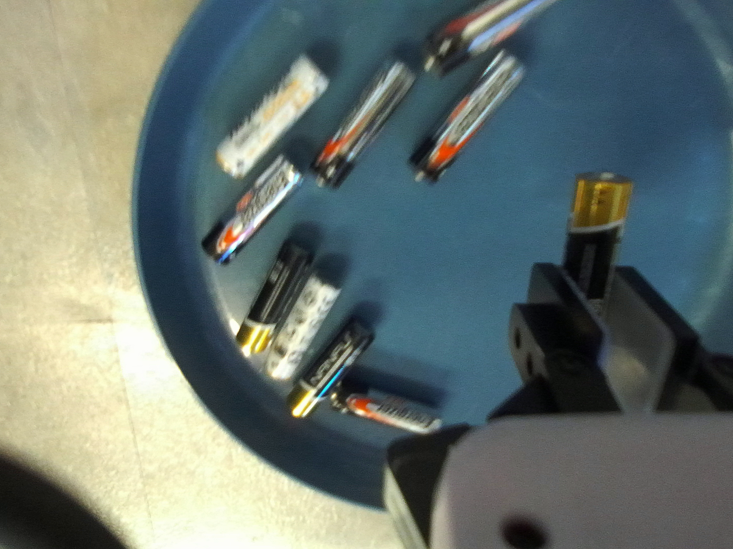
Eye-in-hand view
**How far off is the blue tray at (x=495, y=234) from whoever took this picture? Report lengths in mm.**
I'd estimate 225 mm.

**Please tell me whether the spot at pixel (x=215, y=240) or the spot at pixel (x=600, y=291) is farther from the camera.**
That's the spot at pixel (x=215, y=240).

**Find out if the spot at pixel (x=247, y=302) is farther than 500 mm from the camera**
no

